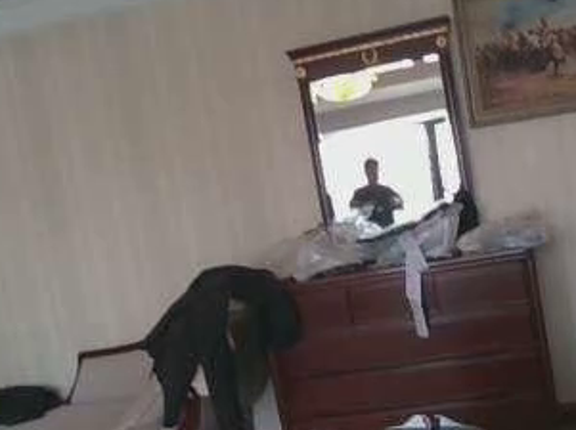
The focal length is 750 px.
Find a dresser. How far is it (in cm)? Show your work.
Pixel: (358, 371)
Edge pixels: (272, 370), (546, 344)
Size in the image = sqrt((546 - 272)^2 + (370 - 344)^2) = 275 px
Physical size: about 115.6 cm
Depth = focal length * physical size / size in the image = 750 * 115.6 / 275 = 315.3 cm
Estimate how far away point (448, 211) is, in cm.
306.7
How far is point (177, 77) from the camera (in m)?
3.643
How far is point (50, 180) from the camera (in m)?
3.848
